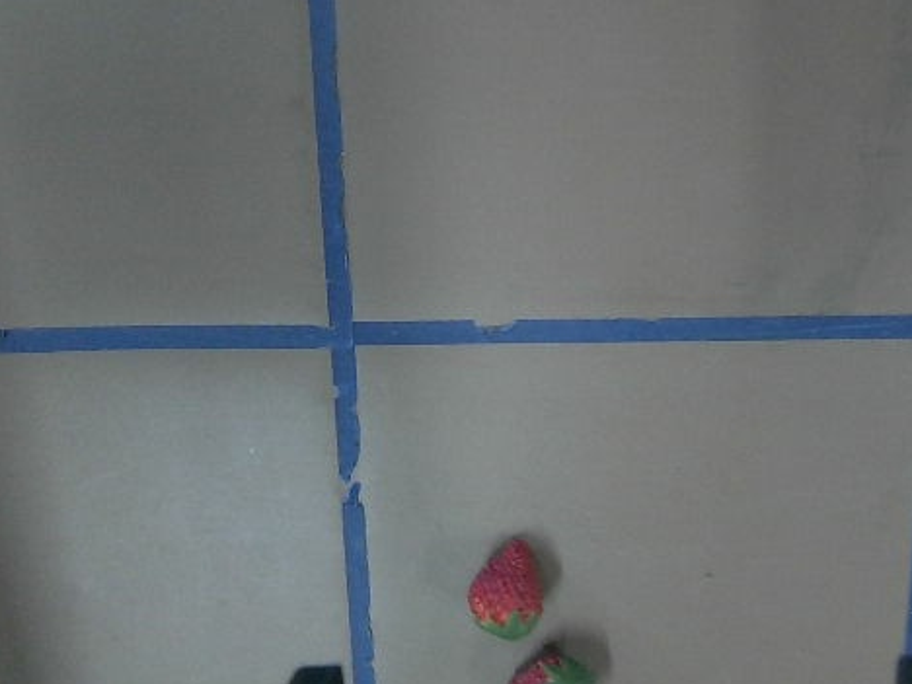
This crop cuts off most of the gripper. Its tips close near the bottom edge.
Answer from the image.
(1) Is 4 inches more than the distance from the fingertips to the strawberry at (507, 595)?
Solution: no
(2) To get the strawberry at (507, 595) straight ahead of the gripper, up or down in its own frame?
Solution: down
